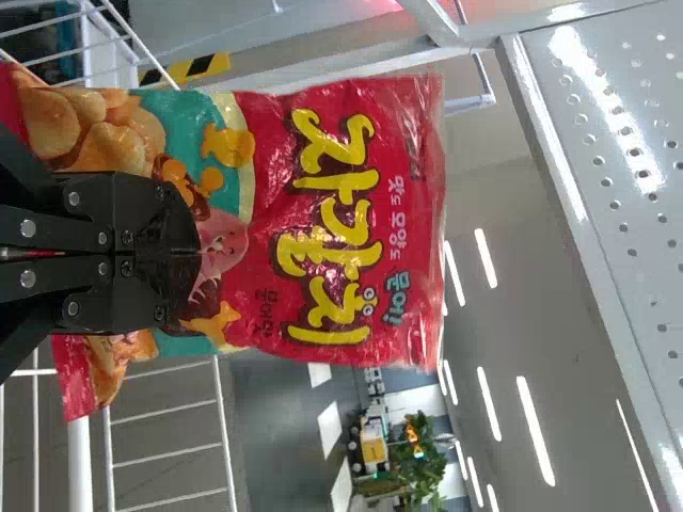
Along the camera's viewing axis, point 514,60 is thirty centimetres out.
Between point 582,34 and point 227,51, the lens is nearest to point 582,34.
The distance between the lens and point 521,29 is thirty-one centimetres.
